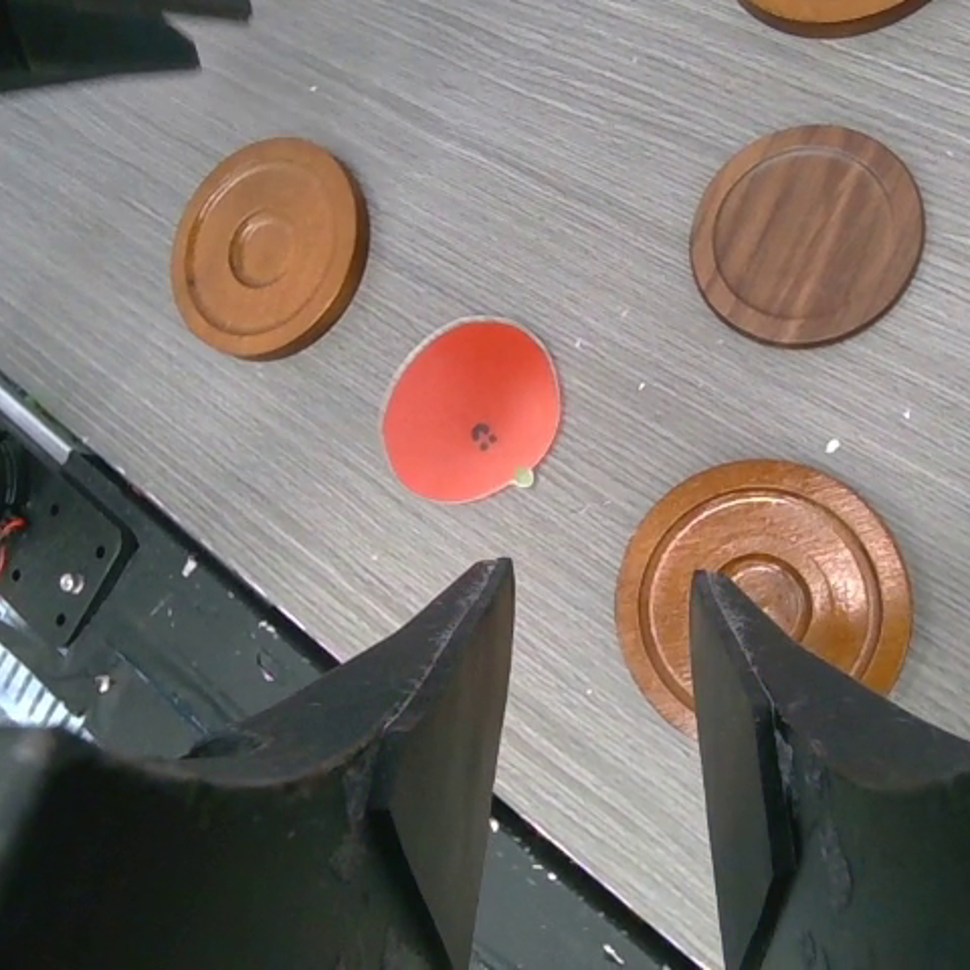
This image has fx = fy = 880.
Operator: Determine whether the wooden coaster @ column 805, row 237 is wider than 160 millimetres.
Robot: no
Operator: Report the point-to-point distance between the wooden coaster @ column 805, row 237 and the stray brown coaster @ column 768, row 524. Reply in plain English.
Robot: roughly 113 millimetres
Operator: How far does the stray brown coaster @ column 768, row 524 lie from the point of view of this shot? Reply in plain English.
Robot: Roughly 327 millimetres.
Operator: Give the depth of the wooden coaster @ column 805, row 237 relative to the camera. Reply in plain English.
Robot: It's 339 millimetres away.
